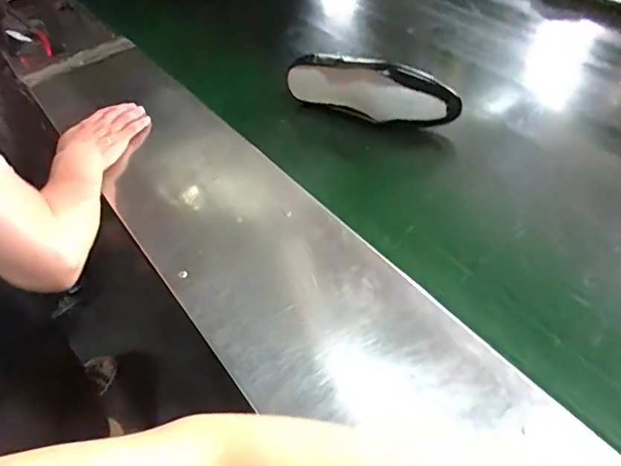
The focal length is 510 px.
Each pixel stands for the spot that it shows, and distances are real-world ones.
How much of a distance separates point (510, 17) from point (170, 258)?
33.96 inches

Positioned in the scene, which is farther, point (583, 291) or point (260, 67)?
point (260, 67)

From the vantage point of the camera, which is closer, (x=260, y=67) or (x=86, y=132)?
(x=86, y=132)

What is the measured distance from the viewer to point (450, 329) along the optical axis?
517 mm

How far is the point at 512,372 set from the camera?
48.7 cm

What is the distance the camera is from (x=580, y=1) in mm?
1043

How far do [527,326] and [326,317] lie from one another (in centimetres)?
21.7

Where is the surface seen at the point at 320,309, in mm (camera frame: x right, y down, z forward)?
(12, 85, 566)

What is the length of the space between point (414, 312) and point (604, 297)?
0.218 meters

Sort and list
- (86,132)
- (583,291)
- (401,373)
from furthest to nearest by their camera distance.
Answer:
(86,132) → (583,291) → (401,373)

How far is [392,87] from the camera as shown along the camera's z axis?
30.56 inches

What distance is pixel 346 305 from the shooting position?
56.5cm

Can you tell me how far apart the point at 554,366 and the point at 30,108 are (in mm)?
1389

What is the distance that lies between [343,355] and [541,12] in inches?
35.83

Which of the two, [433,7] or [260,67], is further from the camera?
[260,67]

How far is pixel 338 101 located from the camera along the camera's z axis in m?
0.812

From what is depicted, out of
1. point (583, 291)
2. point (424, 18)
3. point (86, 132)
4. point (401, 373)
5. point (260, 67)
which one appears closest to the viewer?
point (401, 373)

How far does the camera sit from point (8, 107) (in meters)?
1.349

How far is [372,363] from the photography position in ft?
1.673

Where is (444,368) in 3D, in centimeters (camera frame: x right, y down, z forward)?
(13.2, 13.3, 49.9)

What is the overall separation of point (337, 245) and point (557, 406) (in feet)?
0.939

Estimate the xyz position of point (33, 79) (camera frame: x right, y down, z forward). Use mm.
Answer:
(-533, -297, 974)

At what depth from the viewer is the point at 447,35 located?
3.315 feet
